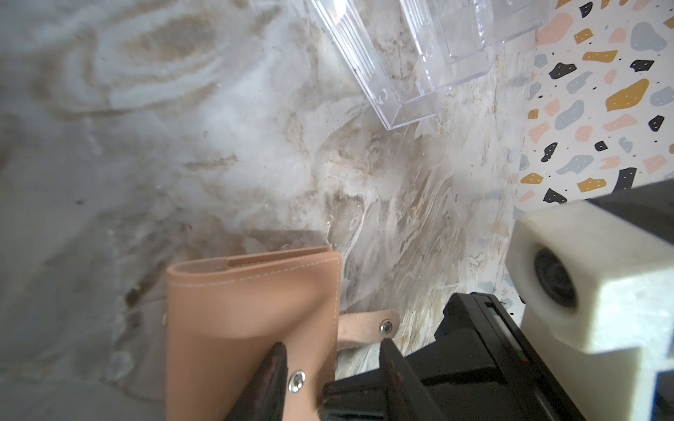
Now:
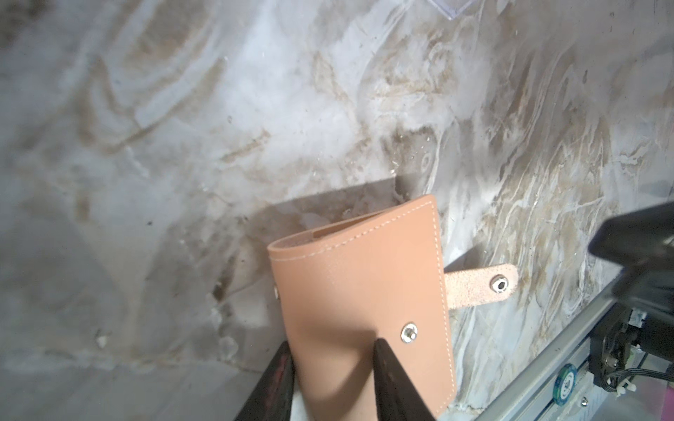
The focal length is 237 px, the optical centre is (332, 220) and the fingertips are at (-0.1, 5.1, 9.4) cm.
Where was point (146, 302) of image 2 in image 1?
[33, 291]
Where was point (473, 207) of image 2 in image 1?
[379, 268]
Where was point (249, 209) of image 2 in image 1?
[196, 219]
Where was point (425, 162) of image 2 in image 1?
[353, 223]
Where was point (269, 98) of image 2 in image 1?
[246, 130]
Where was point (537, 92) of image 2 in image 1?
[429, 197]
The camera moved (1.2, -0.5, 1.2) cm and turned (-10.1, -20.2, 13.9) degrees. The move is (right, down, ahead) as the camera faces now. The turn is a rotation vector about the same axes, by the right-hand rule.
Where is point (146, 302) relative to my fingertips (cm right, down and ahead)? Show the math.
Same point in image 1: (33, 291)
Lens distortion: small
Without the rotation = (33, 291) rotated by (10.1, 20.2, -13.9) degrees = (207, 275)
Shift in x = 207 - 146 = 61 px
Pixels from centre = 207 - 332 = -125 px
Depth = (focal length * move right - pixels from centre * move ahead) / shift = (237 * 1.2 - (-125) * 1.2) / 61 = (284.4 - (-150)) / 61 = 434.4 / 61 = 7.1 cm
Right of the camera: about -5.6 cm
Down from the camera: about 2.3 cm
Offset = (right, down, depth) - fingertips = (-5.6, 2.3, 7.1) - (-0.1, 5.1, 9.4) = (-5.5, -2.8, -2.3) cm
Would the fingertips close on that exact spot? no
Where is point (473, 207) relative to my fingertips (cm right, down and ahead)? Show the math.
Same point in image 1: (379, 268)
Lens distortion: small
Without the rotation = (379, 268) rotated by (10.1, 20.2, -13.9) degrees = (481, 204)
Shift in x = 481 - 473 = 8 px, too small to triangulate
Estimated depth: about 14.1 cm
Right of the camera = (x - centre x) * depth / focal length = (473 - 332) * 14.1 / 237 = 8.4 cm
Down from the camera = (y - centre y) * depth / focal length = (207 - 220) * 14.1 / 237 = -0.8 cm
Offset = (right, down, depth) - fingertips = (8.4, -0.8, 14.1) - (-0.1, 5.1, 9.4) = (8.5, -5.9, 4.7) cm
Would the fingertips close on that exact spot? no
